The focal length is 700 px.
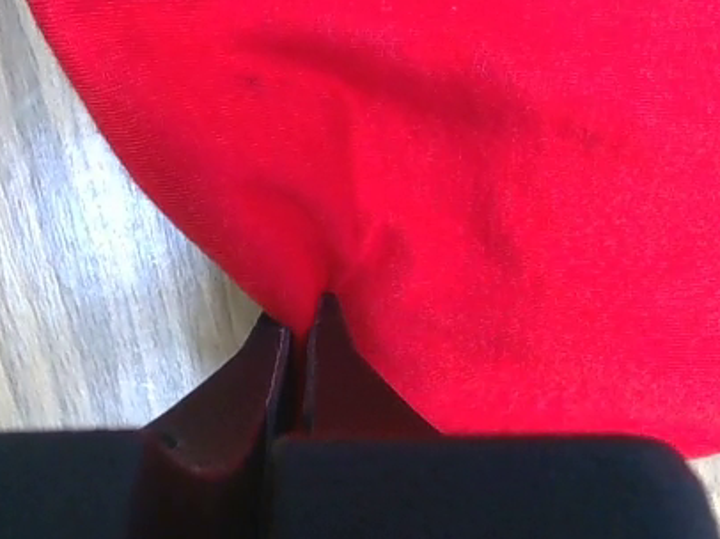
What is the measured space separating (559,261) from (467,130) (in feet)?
0.112

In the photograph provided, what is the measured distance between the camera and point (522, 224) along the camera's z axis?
143 mm

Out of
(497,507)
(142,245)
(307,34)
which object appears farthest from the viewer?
(142,245)

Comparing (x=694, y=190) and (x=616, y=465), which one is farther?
(x=694, y=190)

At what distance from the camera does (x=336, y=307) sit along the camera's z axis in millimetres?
137

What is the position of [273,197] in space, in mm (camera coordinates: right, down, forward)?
(-17, -14, 132)

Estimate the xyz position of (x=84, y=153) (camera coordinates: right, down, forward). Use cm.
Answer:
(-5.6, -2.4, 13.8)

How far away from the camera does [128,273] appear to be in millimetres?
147

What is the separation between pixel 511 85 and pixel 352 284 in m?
0.050

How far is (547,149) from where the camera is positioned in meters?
0.137

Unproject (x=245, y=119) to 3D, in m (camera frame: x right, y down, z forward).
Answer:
(-0.021, -0.028, 0.127)

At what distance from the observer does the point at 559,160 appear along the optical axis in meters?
0.138

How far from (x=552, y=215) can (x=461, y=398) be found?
0.045 metres

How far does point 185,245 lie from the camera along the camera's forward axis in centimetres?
14.7

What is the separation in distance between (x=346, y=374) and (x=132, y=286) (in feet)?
0.225

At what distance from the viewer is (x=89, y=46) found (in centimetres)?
11.9

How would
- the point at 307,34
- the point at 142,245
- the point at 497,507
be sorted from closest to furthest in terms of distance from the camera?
the point at 497,507 → the point at 307,34 → the point at 142,245

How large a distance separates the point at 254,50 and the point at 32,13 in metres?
0.041

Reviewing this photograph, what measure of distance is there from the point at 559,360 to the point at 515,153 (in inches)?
1.87

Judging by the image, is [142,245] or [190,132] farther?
[142,245]

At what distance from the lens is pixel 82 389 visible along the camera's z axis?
15.5cm

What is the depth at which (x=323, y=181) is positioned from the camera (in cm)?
13.4

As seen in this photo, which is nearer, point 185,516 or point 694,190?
point 185,516
